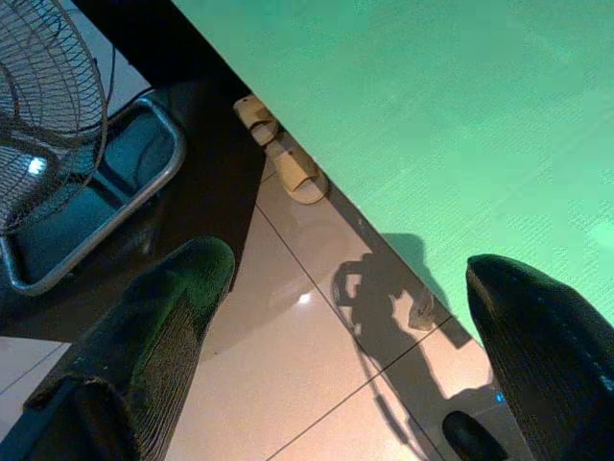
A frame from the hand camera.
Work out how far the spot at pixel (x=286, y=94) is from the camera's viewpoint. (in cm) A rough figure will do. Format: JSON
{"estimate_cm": 33}
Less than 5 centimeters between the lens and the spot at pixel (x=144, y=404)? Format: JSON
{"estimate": false}
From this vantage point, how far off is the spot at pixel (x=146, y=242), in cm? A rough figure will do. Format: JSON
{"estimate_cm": 62}
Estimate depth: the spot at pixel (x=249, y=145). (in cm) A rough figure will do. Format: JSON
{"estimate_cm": 88}
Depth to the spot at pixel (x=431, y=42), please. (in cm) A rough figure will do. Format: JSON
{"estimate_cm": 31}
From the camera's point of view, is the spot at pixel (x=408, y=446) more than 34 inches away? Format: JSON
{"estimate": false}
